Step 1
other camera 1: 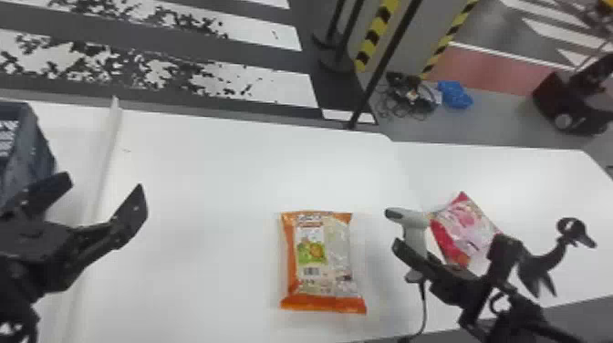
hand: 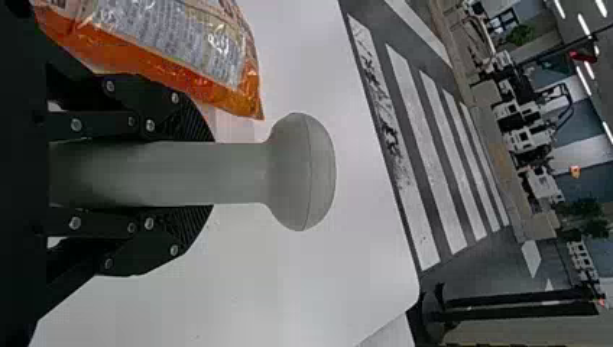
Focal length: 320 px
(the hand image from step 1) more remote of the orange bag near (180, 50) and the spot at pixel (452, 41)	the spot at pixel (452, 41)
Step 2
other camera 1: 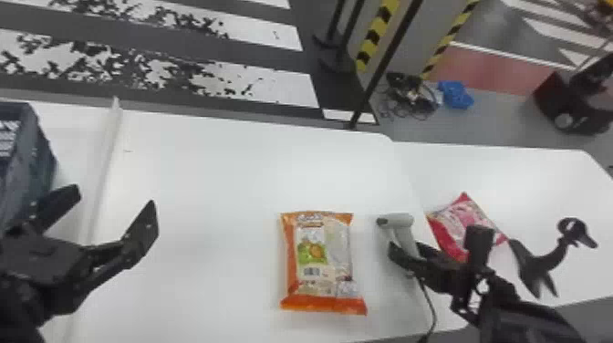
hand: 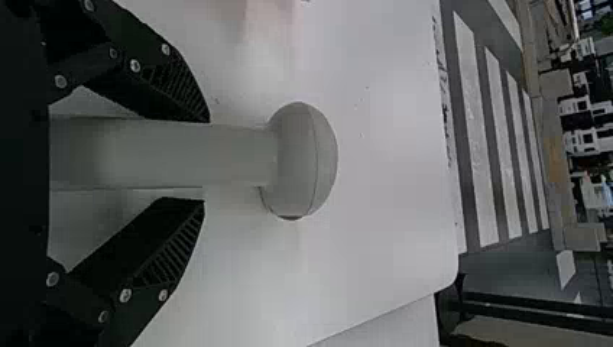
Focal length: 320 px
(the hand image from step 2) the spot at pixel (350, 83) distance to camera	0.32 meters
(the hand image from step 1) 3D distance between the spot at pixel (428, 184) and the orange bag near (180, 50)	3.00 meters
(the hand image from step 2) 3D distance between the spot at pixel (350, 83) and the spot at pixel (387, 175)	0.11 meters
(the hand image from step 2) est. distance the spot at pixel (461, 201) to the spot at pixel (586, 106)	6.98 meters
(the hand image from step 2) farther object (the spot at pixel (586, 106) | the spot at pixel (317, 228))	the spot at pixel (586, 106)
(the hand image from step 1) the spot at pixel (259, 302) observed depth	0.29 meters
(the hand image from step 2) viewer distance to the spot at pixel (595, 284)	8.68 meters
